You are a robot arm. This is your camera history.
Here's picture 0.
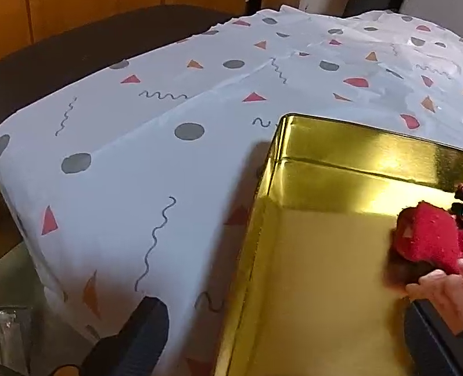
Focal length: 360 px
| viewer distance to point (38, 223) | 0.285 metres |
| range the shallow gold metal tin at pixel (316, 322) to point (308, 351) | 0.022 metres |
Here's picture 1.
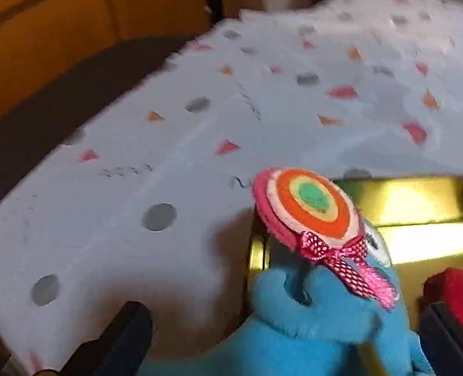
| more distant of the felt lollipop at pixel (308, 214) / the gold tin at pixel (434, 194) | The gold tin |
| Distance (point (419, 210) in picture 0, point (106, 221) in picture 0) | 0.240 metres |
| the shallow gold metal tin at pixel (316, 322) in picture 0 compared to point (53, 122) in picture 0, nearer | The shallow gold metal tin at pixel (316, 322) in picture 0 |
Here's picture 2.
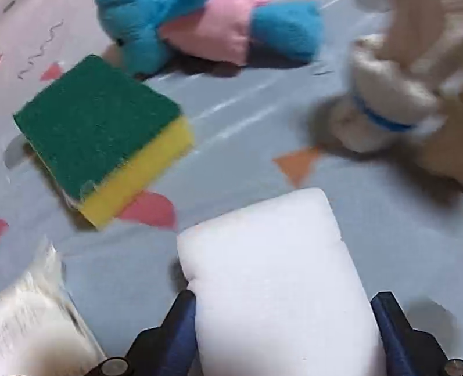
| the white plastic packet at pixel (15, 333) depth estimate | 0.116 metres |
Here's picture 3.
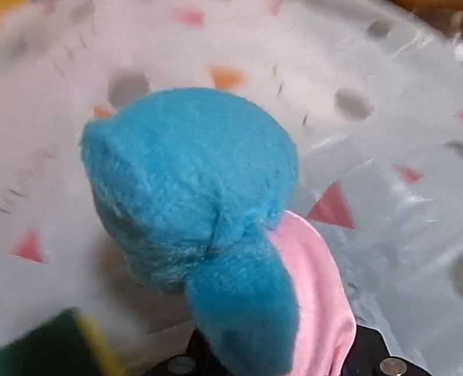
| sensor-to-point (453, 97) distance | 0.294 metres |
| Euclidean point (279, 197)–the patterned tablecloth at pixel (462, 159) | 0.211 metres |
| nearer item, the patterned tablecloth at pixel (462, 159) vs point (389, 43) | The patterned tablecloth at pixel (462, 159) |
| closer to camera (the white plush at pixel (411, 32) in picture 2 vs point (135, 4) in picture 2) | The white plush at pixel (411, 32) in picture 2 |
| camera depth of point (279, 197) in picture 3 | 0.086 metres |
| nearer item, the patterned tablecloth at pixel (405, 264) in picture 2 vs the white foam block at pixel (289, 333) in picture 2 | The white foam block |
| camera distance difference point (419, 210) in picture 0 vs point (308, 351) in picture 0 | 0.037 metres |
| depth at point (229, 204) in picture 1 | 0.308 metres |
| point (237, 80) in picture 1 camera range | 0.470 metres |
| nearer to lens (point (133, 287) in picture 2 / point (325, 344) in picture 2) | Point (325, 344) in picture 2 |
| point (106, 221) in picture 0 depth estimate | 0.272 metres |
